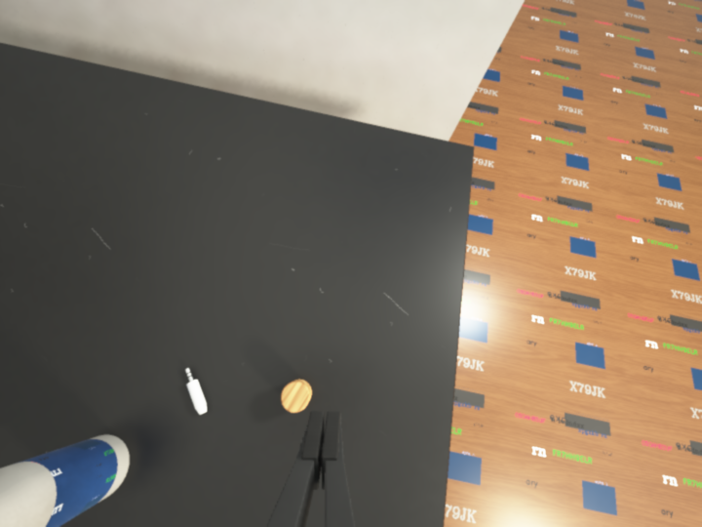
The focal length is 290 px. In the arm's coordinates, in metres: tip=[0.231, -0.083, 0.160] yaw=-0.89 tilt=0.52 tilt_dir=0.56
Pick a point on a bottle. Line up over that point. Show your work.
Bottle: pixel (61, 482)
Where the gripper would land: (328, 385)
Error right in the picture: about -0.179 m
Error up in the picture: about -0.056 m
Picture right, in the arm's axes = (cos(yaw), sin(yaw)) = (cos(-0.89), sin(-0.89)) = (0.629, -0.777)
Picture up, in the arm's axes = (-sin(yaw), cos(yaw)) = (0.777, 0.629)
Move = error right * picture right + error up * picture up = -0.179 * (0.629, -0.777) + (-0.056) * (0.777, 0.629) = (-0.156, 0.104) m
Target = tip + move = (0.231, -0.083) + (-0.156, 0.104) = (0.075, 0.021) m
Distance to move = sqrt((-0.156)^2 + 0.104^2) = 0.187 m
Lined up already (within 0.02 m)? 0.187 >= 0.02, so no
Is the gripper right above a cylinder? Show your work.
Cylinder: pixel (295, 395)
Where the gripper would land: (328, 385)
Error right in the picture: about -0.029 m
Error up in the picture: about -0.006 m
Picture right, in the arm's axes = (cos(yaw), sin(yaw)) = (cos(-0.89), sin(-0.89)) = (0.629, -0.777)
Picture up, in the arm's axes = (-sin(yaw), cos(yaw)) = (0.777, 0.629)
Move = error right * picture right + error up * picture up = -0.029 * (0.629, -0.777) + (-0.006) * (0.777, 0.629) = (-0.023, 0.019) m
Target = tip + move = (0.231, -0.083) + (-0.023, 0.019) = (0.208, -0.064) m
Distance to move = sqrt((-0.023)^2 + 0.019^2) = 0.030 m
Lined up (within 0.02 m)? 0.030 >= 0.02, so no
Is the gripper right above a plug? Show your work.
Plug: pixel (196, 393)
Where the gripper would land: (328, 385)
Error right in the picture: about -0.124 m
Error up in the picture: about -0.007 m
Picture right, in the arm's axes = (cos(yaw), sin(yaw)) = (cos(-0.89), sin(-0.89)) = (0.629, -0.777)
Picture up, in the arm's axes = (-sin(yaw), cos(yaw)) = (0.777, 0.629)
Move = error right * picture right + error up * picture up = -0.124 * (0.629, -0.777) + (-0.007) * (0.777, 0.629) = (-0.083, 0.092) m
Target = tip + move = (0.231, -0.083) + (-0.083, 0.092) = (0.148, 0.009) m
Distance to move = sqrt((-0.083)^2 + 0.092^2) = 0.124 m
Lined up (within 0.02 m)? 0.124 >= 0.02, so no
